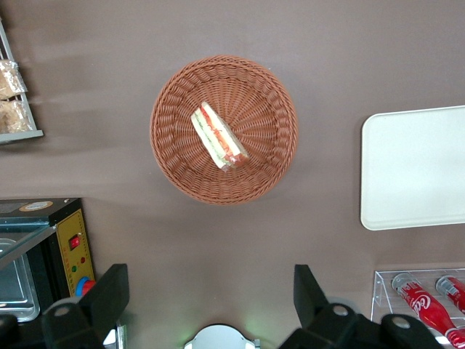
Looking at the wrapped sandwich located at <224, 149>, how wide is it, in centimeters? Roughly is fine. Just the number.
6
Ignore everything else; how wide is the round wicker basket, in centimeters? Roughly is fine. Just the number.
29
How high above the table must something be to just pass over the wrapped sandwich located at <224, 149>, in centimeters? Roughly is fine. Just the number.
13
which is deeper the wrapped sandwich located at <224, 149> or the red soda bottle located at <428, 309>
red soda bottle
